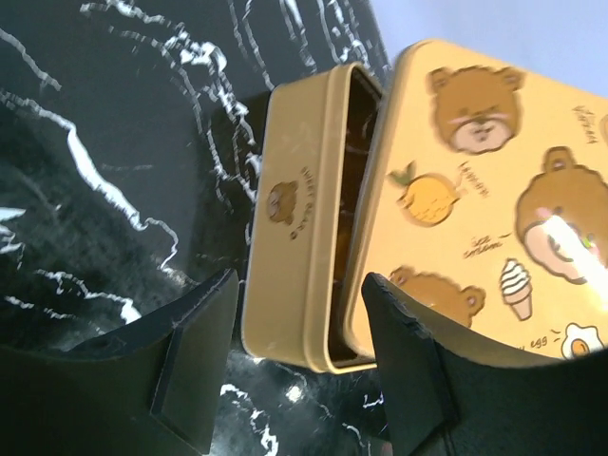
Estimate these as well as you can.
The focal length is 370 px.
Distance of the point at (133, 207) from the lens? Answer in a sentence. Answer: Its depth is about 6.4 inches.
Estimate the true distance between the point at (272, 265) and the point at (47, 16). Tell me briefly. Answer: About 5.6 inches apart.
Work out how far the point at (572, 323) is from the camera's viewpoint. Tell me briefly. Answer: Estimated at 9.0 inches.
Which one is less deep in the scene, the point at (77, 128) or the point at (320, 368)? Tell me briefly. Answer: The point at (77, 128), it seems.
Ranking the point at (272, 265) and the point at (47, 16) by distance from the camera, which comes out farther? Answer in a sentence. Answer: The point at (272, 265) is further away.
